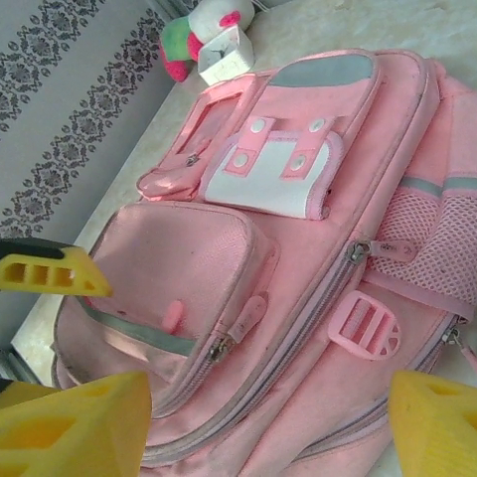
> What depth would a depth sensor at the camera report for the pink buckle at (365, 326)?
roughly 0.224 metres
> If you want to line up with the pink buckle at (365, 326), is it a left or a right move?
right
